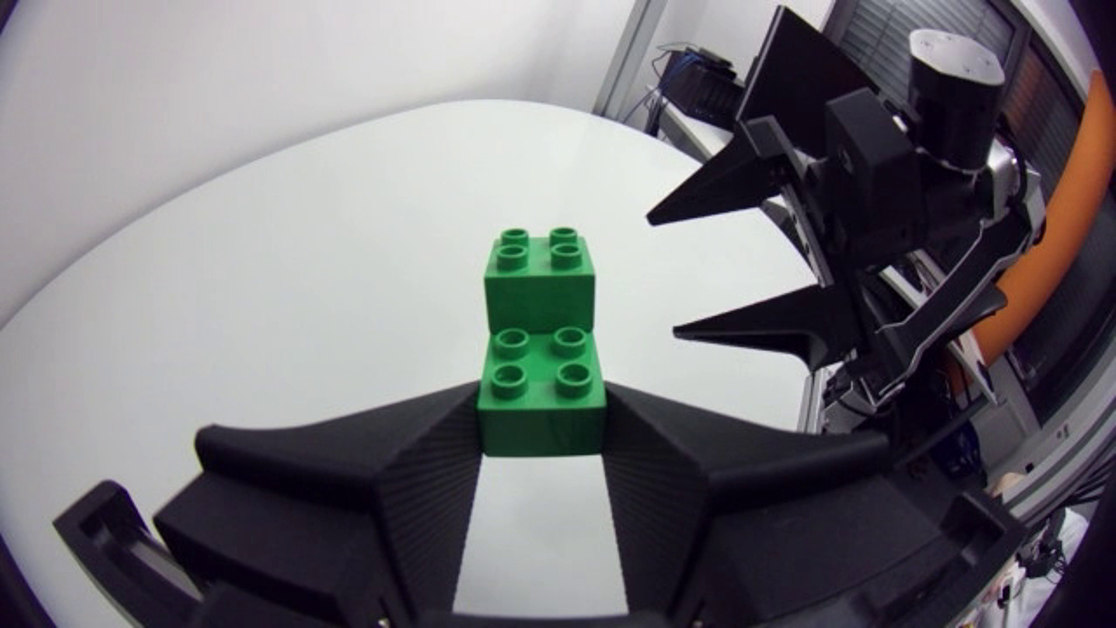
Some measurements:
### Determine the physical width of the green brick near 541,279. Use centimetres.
The green brick near 541,279: about 3.1 cm.

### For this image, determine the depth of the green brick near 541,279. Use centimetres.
I'd say 11.3 cm.

